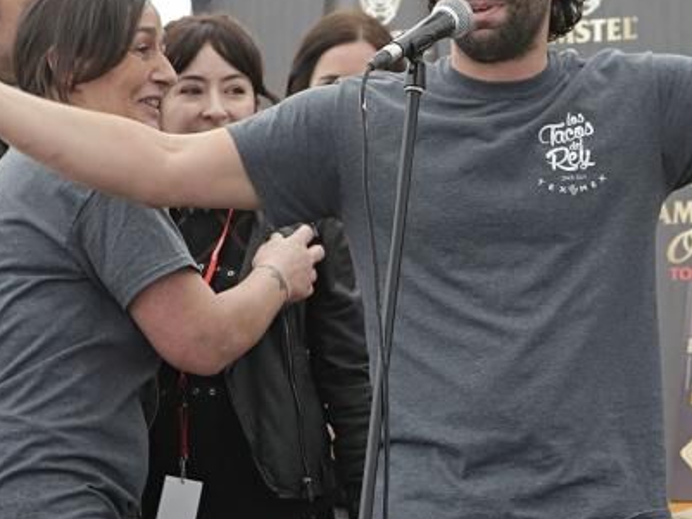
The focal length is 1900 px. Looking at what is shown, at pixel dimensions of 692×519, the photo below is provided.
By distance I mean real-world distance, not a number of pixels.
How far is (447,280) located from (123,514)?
0.55m

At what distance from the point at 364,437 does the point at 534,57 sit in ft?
3.09

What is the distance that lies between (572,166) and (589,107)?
8 centimetres

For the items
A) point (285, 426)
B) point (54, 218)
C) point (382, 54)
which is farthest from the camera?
point (285, 426)

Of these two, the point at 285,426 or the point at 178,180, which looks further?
the point at 285,426

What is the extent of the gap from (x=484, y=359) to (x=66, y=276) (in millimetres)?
537

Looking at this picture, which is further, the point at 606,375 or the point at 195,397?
the point at 195,397

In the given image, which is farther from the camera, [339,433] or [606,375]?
[339,433]

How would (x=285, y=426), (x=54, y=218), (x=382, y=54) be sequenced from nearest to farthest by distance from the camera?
(x=382, y=54), (x=54, y=218), (x=285, y=426)

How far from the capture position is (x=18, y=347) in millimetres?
2250

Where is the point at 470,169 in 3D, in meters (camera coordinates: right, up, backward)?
(0.14, 0.10, -2.07)

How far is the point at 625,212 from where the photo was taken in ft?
6.82

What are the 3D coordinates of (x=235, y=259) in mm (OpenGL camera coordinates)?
(-172, 0, -3017)

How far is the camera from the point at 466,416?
202 centimetres

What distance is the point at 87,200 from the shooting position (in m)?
2.26

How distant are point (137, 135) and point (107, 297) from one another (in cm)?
26

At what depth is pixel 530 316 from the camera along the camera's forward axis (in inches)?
80.0

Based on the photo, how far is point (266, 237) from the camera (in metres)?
3.03

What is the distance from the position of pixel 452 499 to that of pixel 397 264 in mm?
283

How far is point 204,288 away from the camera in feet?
7.55

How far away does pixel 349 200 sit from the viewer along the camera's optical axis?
2.16 meters

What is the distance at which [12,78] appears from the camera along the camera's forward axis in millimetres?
2573

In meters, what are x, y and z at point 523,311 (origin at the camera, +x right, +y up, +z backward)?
(0.19, -0.06, -2.04)
